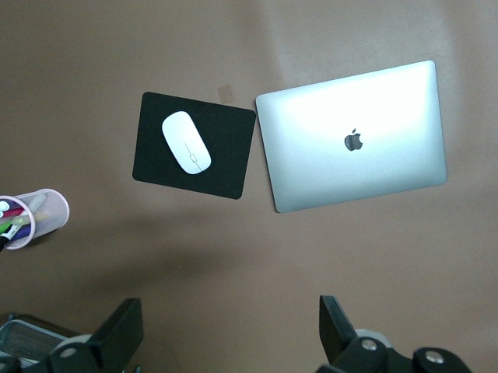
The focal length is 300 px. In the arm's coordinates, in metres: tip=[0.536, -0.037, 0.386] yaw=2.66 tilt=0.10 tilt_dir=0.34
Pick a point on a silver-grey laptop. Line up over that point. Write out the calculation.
Silver-grey laptop: at (360, 136)
Going straight down, the gripper lands at: (261, 189)
Error right in the picture ≈ 0.173 m
Error up in the picture ≈ 0.090 m
Picture right, in the arm's axes = (cos(yaw), sin(yaw)) = (cos(2.66), sin(2.66)) = (-0.886, 0.463)
Picture up, in the arm's axes = (-sin(yaw), cos(yaw)) = (-0.463, -0.886)
Move = error right · picture right + error up · picture up = 0.173 · (-0.886, 0.463) + 0.090 · (-0.463, -0.886) = (-0.195, 0.000) m
New position = tip + move = (0.536, -0.037) + (-0.195, 0.000) = (0.341, -0.037) m
Distance to move = √((-0.195)² + 0.000²) = 0.195 m
Lined up before the move (within 0.02 m)? 0.195 ≥ 0.02, so no
